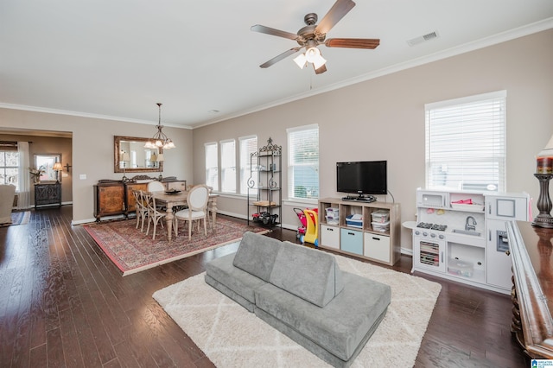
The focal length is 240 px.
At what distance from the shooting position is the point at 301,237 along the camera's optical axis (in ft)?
15.0

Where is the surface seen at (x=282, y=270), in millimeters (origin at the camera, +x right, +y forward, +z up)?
(58, 2143, -773)

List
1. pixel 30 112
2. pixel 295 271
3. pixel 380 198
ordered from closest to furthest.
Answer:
pixel 295 271
pixel 380 198
pixel 30 112

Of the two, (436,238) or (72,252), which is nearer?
(436,238)

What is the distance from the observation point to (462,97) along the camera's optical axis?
10.2 ft

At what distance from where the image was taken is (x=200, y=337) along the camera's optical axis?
6.47 feet

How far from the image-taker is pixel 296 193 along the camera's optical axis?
17.3 feet

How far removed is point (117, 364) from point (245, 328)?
94 cm

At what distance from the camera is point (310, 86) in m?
4.51

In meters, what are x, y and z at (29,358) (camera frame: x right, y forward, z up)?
(-1.83, 1.79, -1.29)

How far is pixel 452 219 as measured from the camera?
3158 millimetres

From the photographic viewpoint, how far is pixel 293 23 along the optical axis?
8.32 feet

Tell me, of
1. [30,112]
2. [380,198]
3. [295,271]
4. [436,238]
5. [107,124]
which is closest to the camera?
[295,271]

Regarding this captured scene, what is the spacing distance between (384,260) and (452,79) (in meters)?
2.61

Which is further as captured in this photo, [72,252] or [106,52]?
[72,252]

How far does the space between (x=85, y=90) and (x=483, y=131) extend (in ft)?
21.2

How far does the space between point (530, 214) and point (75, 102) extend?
7916 mm

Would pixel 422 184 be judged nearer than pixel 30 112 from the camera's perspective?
Yes

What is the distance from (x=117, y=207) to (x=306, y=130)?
544cm

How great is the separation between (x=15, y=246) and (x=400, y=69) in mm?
7152

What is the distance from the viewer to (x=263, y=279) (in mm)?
2289

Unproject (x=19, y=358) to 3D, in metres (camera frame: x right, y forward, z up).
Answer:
(-1.91, 1.78, -1.29)

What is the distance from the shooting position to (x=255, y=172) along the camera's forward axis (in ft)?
20.3
